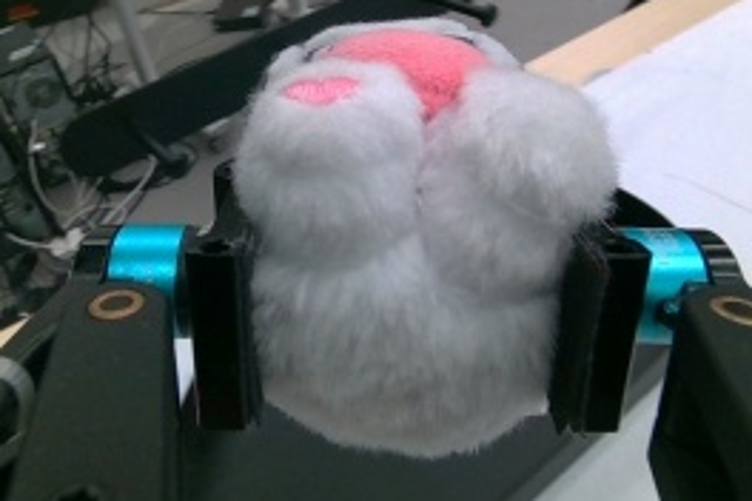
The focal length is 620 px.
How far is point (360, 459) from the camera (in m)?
0.296
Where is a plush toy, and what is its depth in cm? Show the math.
Location: (425, 166)
Endpoints: (238, 182), (556, 284)
Size in pixels = √((556 - 238)² + (284 - 182)²) = 334 px
Physical size ≈ 4.5 cm
Distance from the camera = focal length · physical size / size in pixels = 620 · 4.5 / 334 = 8.4 cm
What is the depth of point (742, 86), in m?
0.484
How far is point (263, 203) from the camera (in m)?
0.083
